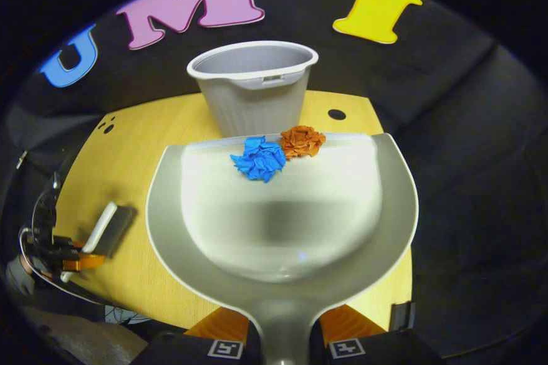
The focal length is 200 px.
Prompt: If a gradient fades the image to black at its bottom edge, which of the blue paper ball near 260,158 or the white dustpan would be dimmed more?
[A] the blue paper ball
[B] the white dustpan
Response: B

Prompt: If y increases upward from the bottom of the image, is the y of the white dustpan minus the y of the orange paper ball near 302,141 positive or negative?
[A] negative
[B] positive
Response: A

